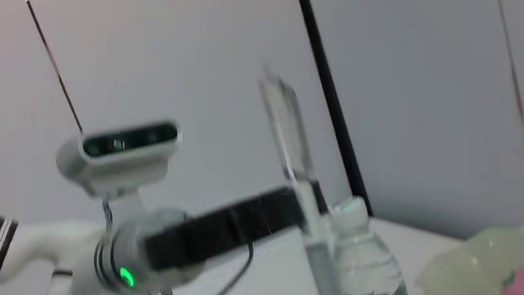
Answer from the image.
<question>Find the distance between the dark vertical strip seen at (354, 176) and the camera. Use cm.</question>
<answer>102.7</answer>
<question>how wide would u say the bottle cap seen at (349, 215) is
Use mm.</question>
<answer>28</answer>
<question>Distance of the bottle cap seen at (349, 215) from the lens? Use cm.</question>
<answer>46.9</answer>
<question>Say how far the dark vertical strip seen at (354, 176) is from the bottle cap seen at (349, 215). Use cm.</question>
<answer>57.4</answer>
